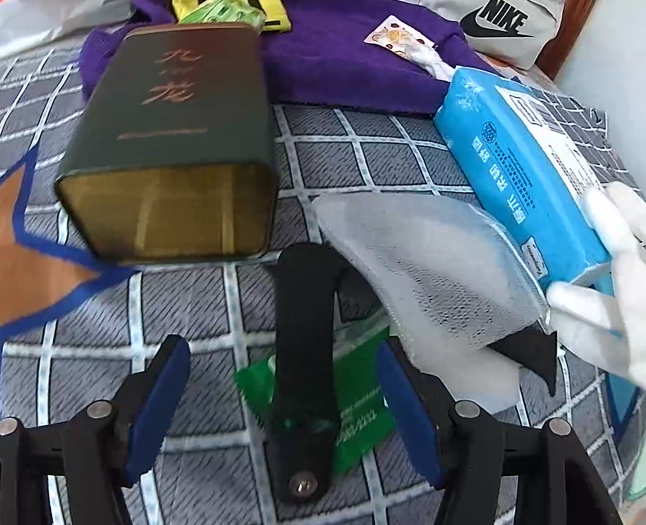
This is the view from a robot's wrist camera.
[request] what depth is the spot at 367,168 at
[reply] 0.199 m.
[request] Which one's nearer, the spot at 246,421 or the spot at 23,148?
[reply] The spot at 246,421.
[request] Give an estimate of the distance between the spot at 72,349 and the spot at 367,168.
[reply] 0.181 m.
